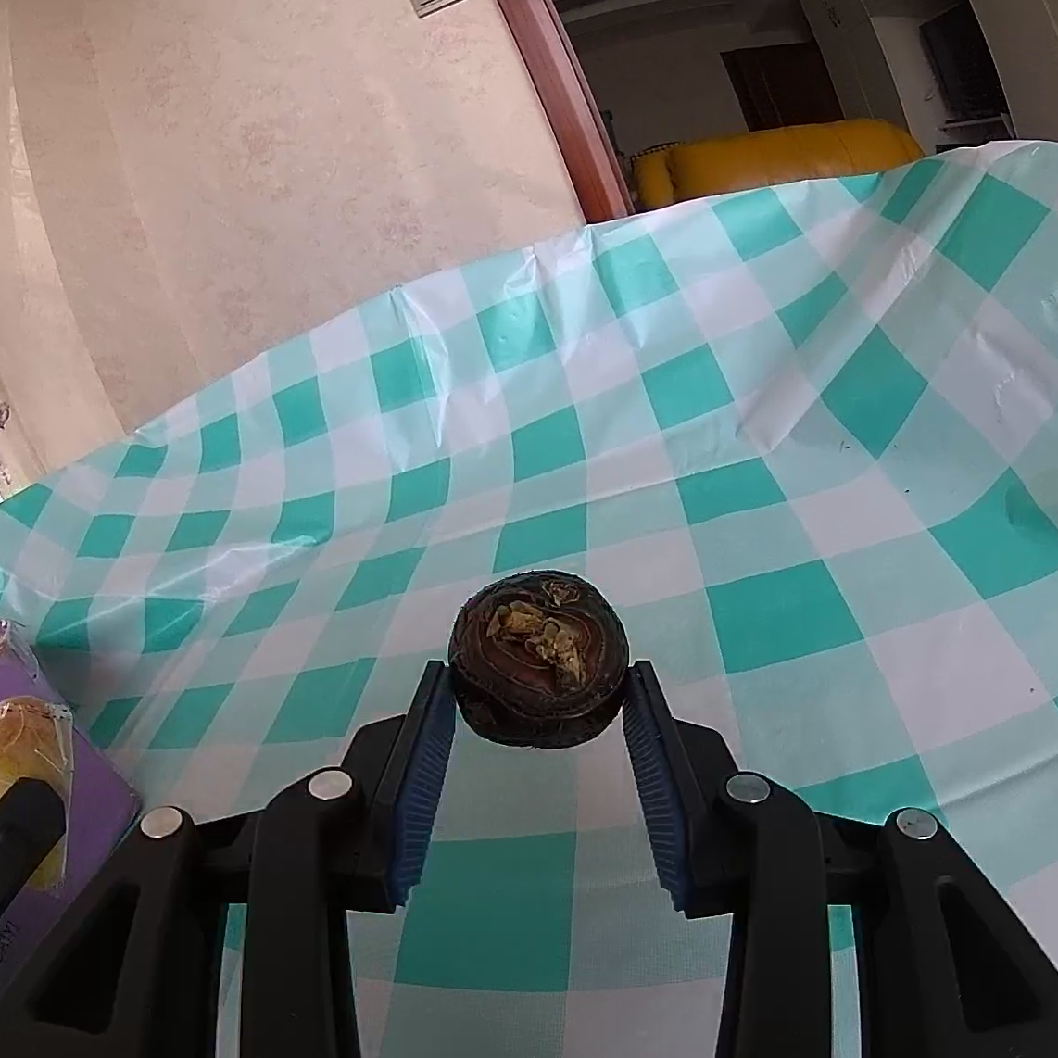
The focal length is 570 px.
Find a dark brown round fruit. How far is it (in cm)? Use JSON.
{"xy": [536, 653], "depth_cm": 11.3}
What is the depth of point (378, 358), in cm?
48.8
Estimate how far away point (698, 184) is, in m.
1.14
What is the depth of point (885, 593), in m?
0.21
